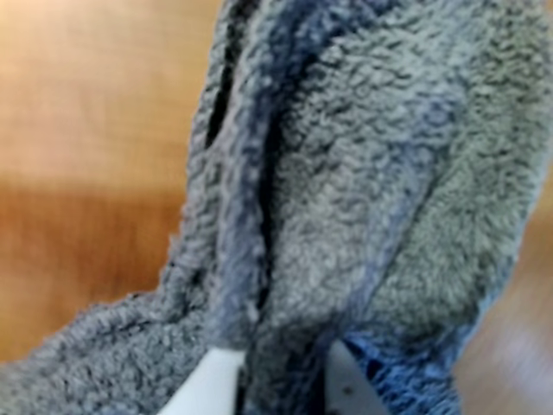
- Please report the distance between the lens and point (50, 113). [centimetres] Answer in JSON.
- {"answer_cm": 10.3}
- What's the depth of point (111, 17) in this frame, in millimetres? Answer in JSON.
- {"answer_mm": 106}
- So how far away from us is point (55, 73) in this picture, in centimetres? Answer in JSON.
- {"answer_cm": 10.3}
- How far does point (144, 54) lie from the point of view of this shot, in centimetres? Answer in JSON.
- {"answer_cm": 11.0}
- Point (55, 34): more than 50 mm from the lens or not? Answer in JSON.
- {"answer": true}
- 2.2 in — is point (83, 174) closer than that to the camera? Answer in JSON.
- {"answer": false}
